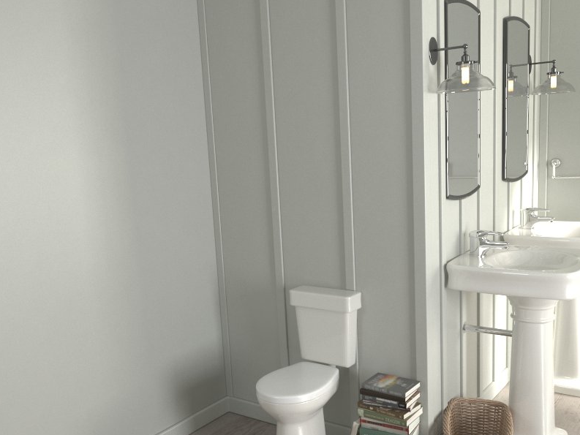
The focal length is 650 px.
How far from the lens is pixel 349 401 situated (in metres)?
3.09

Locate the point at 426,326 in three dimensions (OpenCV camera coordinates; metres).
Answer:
(0.59, 0.47, 2.79)

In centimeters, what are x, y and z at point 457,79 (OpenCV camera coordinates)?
(65, -54, 261)

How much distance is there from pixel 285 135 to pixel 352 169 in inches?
15.4

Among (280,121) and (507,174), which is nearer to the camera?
(280,121)

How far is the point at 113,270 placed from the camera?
286cm

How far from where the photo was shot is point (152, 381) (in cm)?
307

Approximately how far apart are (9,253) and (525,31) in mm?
2952

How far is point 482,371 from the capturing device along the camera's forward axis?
11.2 feet

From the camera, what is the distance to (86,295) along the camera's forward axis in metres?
2.74

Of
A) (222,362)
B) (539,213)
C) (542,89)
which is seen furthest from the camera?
(539,213)

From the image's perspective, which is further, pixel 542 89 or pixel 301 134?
pixel 542 89

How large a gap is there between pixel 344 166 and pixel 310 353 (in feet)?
2.93

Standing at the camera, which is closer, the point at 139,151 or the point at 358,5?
the point at 358,5

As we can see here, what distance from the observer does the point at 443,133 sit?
284cm

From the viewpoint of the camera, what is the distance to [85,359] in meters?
2.74

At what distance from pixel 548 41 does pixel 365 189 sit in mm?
1912

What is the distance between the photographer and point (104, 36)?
2.79 metres

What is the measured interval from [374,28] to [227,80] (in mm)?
820

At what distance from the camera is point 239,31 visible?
315cm

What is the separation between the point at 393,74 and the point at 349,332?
3.72 feet

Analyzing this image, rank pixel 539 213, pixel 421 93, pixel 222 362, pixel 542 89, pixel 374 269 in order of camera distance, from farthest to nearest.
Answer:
pixel 539 213
pixel 542 89
pixel 222 362
pixel 374 269
pixel 421 93

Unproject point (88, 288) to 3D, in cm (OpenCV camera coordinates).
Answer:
(-87, 31, 275)
